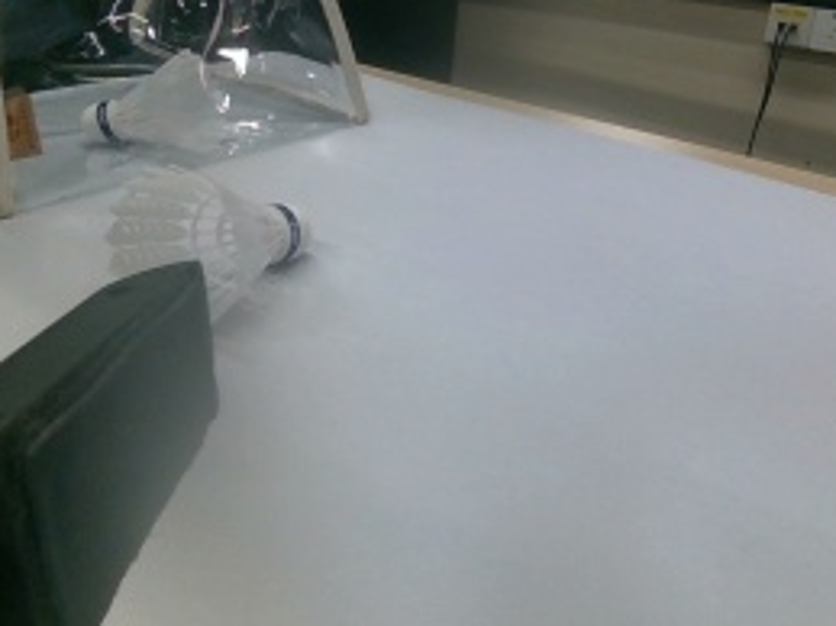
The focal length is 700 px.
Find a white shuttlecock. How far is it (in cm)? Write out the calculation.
Position in the image: (182, 217)
Endpoints: (118, 200), (264, 268)
Size in the image = √((264 - 118)² + (268 - 200)²) = 161 px
Actual size ≈ 6.1 cm
Depth = focal length · actual size / size in the image = 700 · 6.1 / 161 = 26.5 cm
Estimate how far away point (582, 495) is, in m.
0.200
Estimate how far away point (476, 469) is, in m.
0.207
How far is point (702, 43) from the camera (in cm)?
154.6
